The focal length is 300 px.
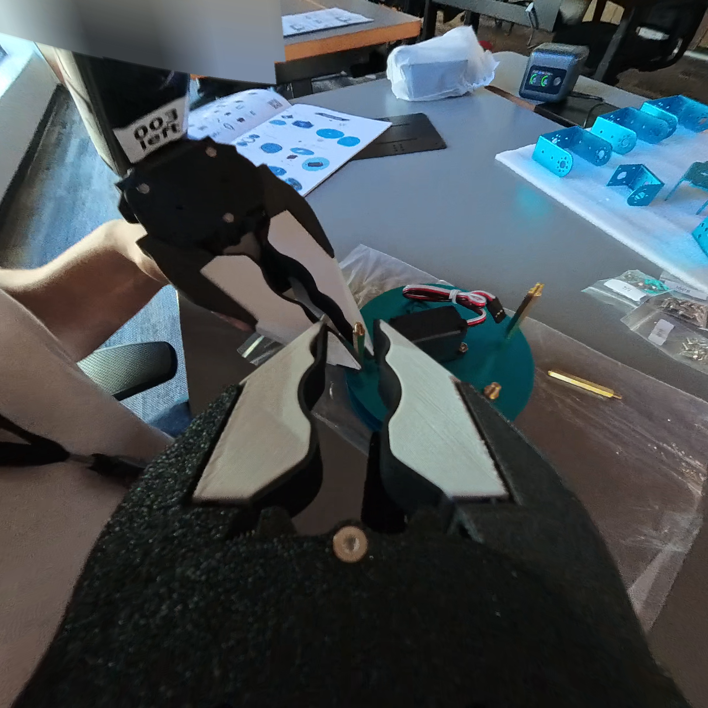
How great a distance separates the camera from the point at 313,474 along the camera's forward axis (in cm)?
7.3

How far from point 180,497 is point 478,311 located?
176 millimetres

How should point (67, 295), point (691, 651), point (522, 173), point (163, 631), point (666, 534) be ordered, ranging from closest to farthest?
point (163, 631) < point (691, 651) < point (666, 534) < point (67, 295) < point (522, 173)

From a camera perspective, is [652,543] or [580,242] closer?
[652,543]

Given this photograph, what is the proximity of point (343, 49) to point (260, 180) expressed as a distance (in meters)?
1.018

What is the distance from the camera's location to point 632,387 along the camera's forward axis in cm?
21.5

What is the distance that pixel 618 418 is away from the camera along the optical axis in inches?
8.00

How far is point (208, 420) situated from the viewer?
81 millimetres

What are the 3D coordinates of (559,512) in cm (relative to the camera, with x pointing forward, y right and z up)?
(6.0, 4.1, -3.2)

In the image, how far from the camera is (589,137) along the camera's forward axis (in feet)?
1.211

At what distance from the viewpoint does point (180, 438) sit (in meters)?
0.076

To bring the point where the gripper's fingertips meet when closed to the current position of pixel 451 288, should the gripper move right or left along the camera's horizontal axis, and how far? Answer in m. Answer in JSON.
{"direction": "right", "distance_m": 0.079}

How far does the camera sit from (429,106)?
1.695ft

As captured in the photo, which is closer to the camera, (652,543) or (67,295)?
(652,543)

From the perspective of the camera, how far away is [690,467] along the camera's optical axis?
7.25 inches

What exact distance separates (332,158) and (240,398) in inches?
17.86

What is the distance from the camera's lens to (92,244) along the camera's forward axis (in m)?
0.220

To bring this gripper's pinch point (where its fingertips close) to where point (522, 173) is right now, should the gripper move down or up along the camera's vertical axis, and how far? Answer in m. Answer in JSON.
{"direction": "up", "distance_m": 0.214}

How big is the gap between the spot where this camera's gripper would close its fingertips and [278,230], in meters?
0.074

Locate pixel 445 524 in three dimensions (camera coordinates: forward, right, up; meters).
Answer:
(0.065, 0.020, -0.037)

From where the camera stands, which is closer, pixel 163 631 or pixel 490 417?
pixel 163 631

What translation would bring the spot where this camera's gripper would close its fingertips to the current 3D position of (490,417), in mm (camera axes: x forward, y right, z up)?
(-71, 38, -33)

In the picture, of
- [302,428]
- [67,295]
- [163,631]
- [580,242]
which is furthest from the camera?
[580,242]

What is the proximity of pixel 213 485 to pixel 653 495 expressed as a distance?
0.244 metres

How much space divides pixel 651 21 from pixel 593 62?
0.320 m

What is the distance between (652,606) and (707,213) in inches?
15.11

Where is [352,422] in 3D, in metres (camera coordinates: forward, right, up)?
(0.214, -0.001, -0.049)
